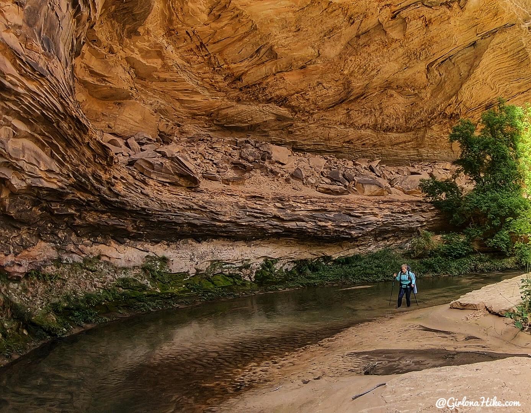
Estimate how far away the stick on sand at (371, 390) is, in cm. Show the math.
Endpoints: (351, 399), (386, 382)
Real span ≈ 43.4 cm
Span in the image = sqrt((386 - 351)^2 + (399 - 382)^2) = 39 px
Focal length ≈ 400 px
Distance = focal length * real span / span in the image = 400 * 43.4 / 39 = 445.1 cm
